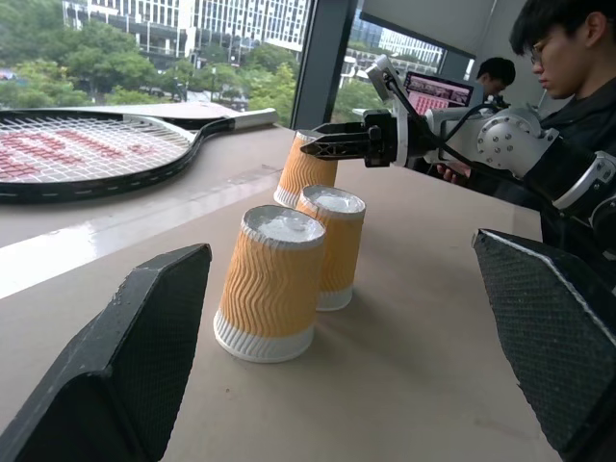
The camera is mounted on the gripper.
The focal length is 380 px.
How far does the point at <59, 264> lie from the point of view of this shot? A rough figure will do. Answer: 0.29 meters.
Ranking the point at <499, 127> and the person near <568, 78> by distance from the camera, which comes out farther? Answer: The person near <568, 78>.
Can you tell how much farther the camera is from the point at <193, 180> than from the point at <30, 383>? A rough figure will do. Answer: 0.29 meters.
Out of the point at <249, 126> and the point at <244, 344>, which one is the farther away? Answer: The point at <249, 126>.
Not the pixel distance, the real one: how far is the person near <568, 78> from the point at <59, 264>? A rough figure will do. Answer: 1.05 meters.
In this picture, how far from the camera is the point at <71, 159>? A rough figure will do. Answer: 0.44 meters.
